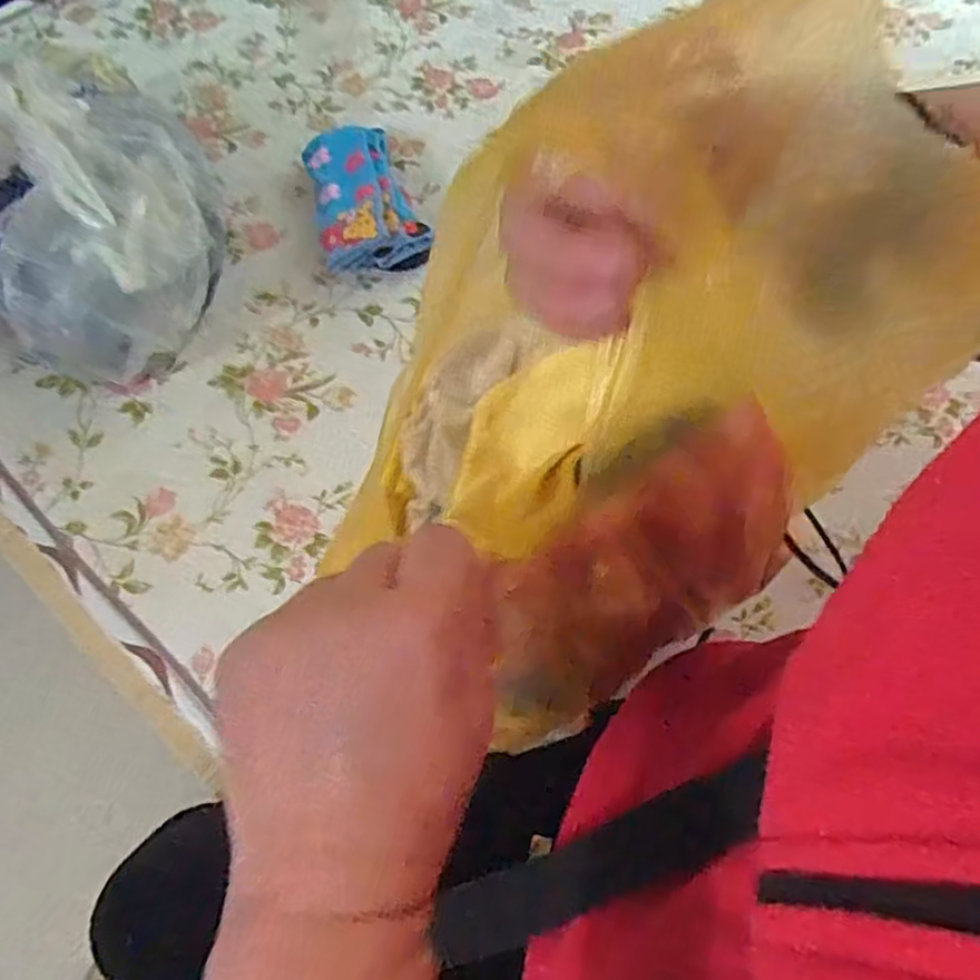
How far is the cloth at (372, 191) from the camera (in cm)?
72.1
